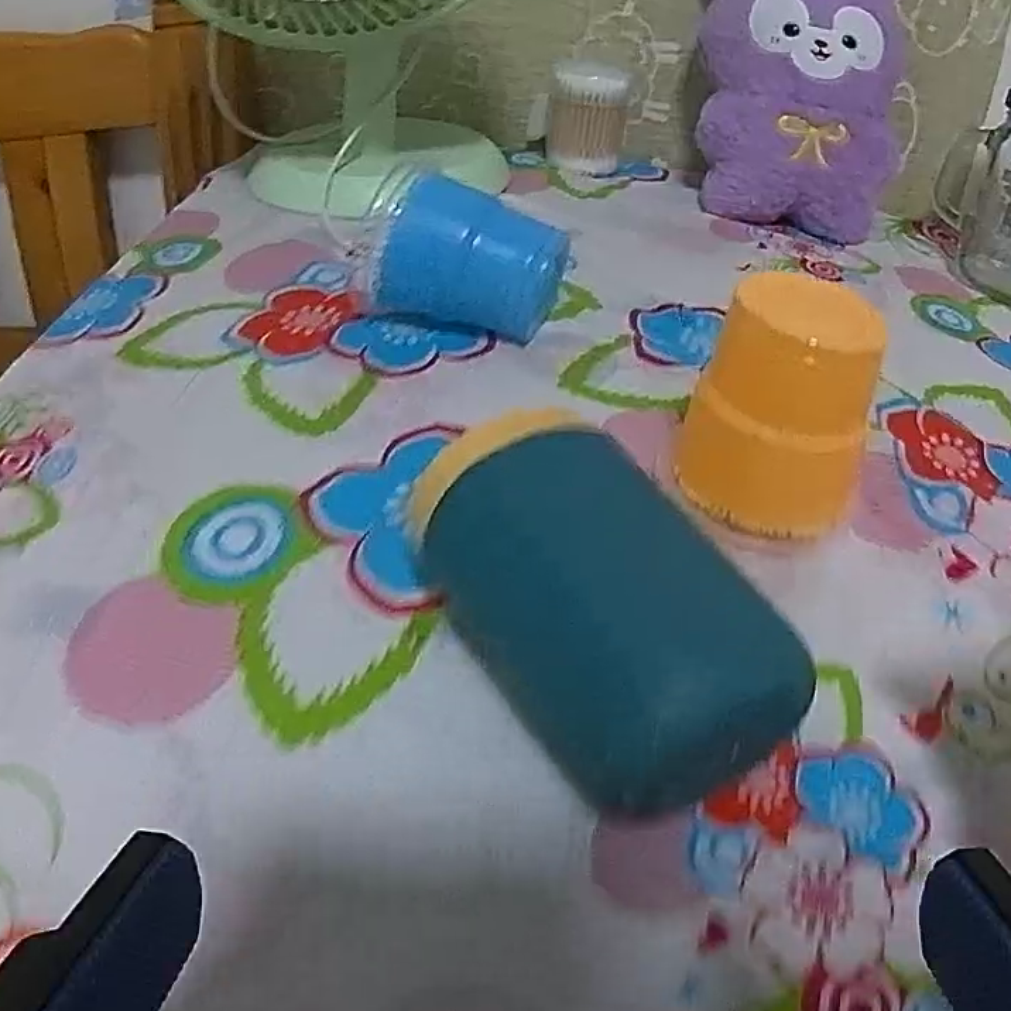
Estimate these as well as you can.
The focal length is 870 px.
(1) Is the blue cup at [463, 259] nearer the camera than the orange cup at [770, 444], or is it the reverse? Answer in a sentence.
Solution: Between the blue cup at [463, 259] and the orange cup at [770, 444], the one more in the foreground is the orange cup.
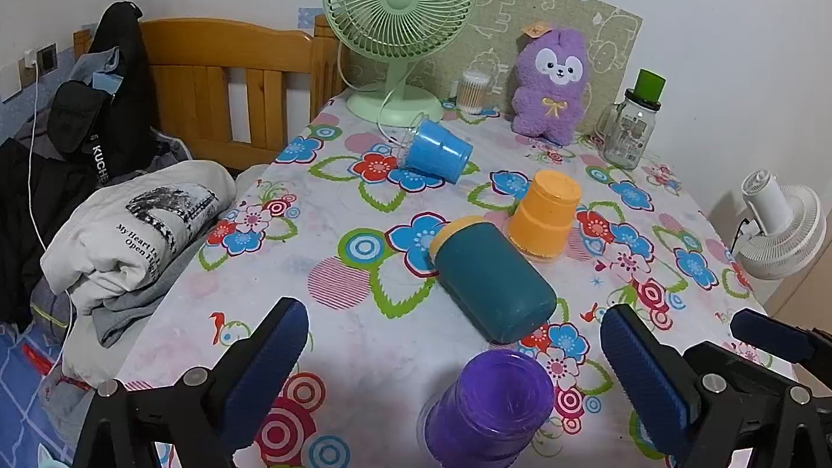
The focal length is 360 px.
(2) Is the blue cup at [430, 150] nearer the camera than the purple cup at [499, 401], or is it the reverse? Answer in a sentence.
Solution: Between the blue cup at [430, 150] and the purple cup at [499, 401], the one more in the foreground is the purple cup.
